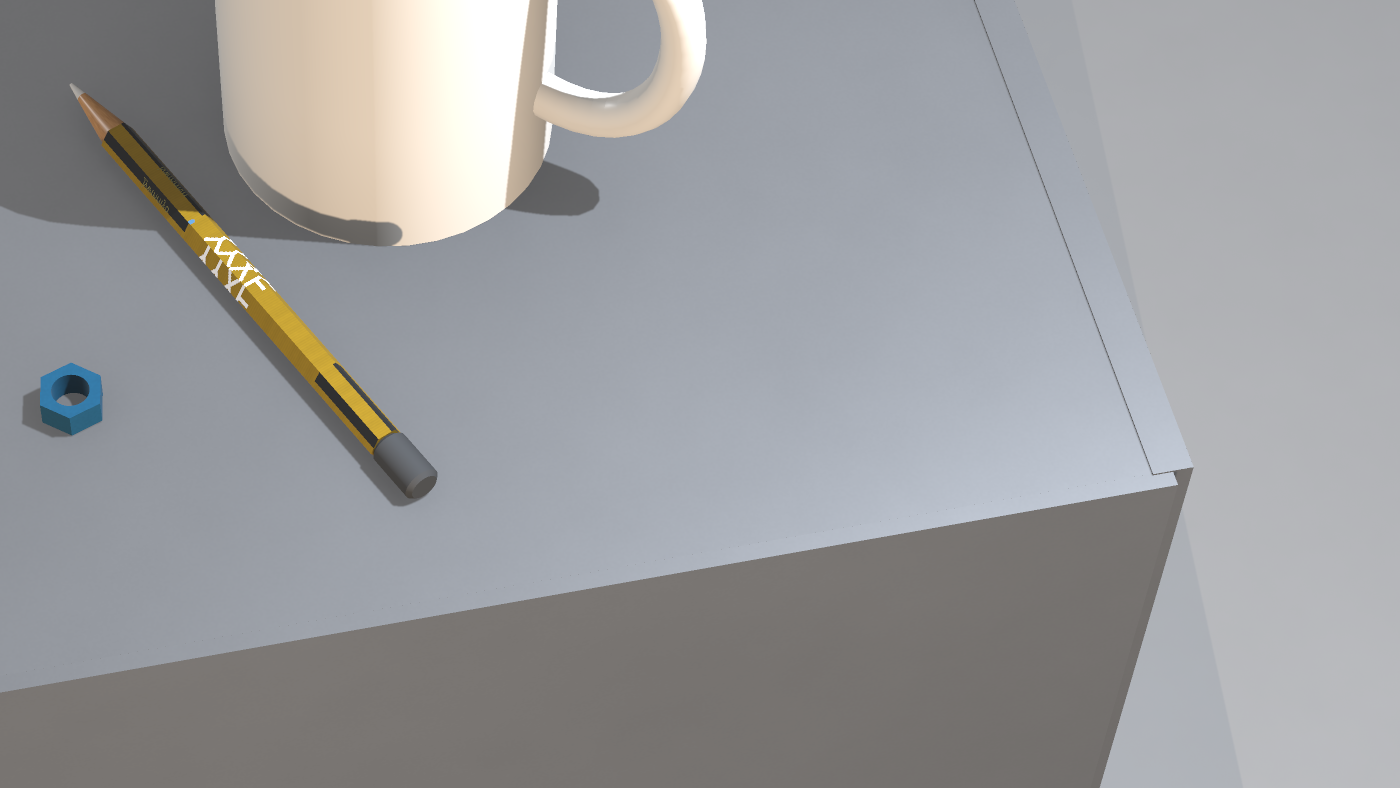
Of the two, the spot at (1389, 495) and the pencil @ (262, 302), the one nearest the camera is the pencil @ (262, 302).
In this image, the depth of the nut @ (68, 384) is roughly 812 mm.
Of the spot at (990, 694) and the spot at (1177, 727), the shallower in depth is the spot at (990, 694).
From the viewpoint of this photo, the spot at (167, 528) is 796 mm away.
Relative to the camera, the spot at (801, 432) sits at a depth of 820 mm.
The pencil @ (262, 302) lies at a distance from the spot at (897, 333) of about 141 mm.
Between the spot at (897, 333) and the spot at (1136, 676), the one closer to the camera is the spot at (897, 333).
